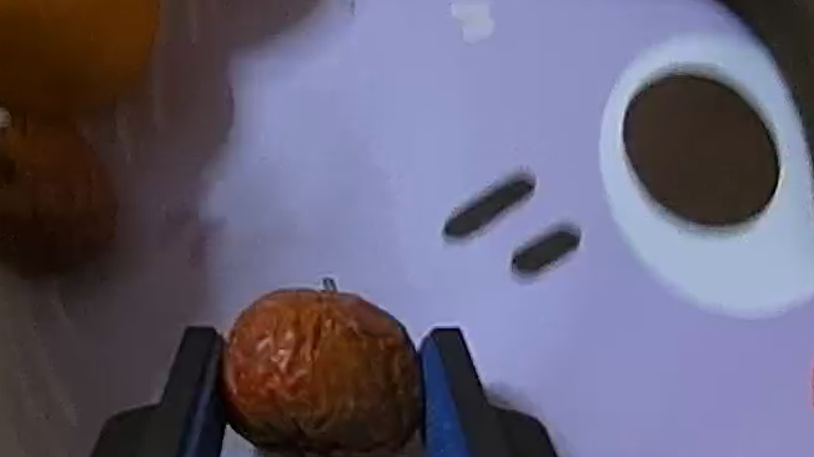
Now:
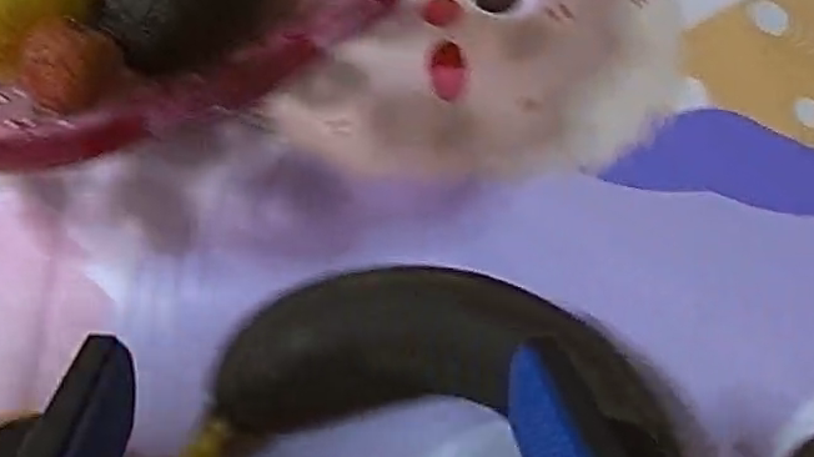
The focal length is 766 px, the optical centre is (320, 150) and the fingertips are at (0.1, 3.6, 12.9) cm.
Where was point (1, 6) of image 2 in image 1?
out of view
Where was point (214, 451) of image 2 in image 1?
out of view
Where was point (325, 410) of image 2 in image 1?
out of view
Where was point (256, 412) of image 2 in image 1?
out of view
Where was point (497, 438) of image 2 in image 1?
[755, 63]
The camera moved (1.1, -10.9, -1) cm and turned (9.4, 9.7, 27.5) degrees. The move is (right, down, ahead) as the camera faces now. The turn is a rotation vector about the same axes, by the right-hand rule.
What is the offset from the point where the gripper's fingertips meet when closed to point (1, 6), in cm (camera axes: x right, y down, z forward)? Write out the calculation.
In image 1: out of view, so can't triangulate
Estimated depth ≈ 21.9 cm
Right of the camera ≈ -9.8 cm
Down from the camera ≈ -4.4 cm
From the fingertips = (right, down, depth) - fingertips = (-9.8, -4.4, 21.9) - (0.1, 3.6, 12.9) = (-9.9, -8.0, 9.0) cm
Would the fingertips close on that exact spot? no
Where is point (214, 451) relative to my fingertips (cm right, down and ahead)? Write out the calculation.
In image 1: out of view, so can't triangulate
Estimated depth ≈ 19.0 cm
Right of the camera ≈ -2.8 cm
Down from the camera ≈ 8.0 cm
From the fingertips = (right, down, depth) - fingertips = (-2.8, 8.0, 19.0) - (0.1, 3.6, 12.9) = (-2.9, 4.4, 6.1) cm
Would the fingertips close on that exact spot? no
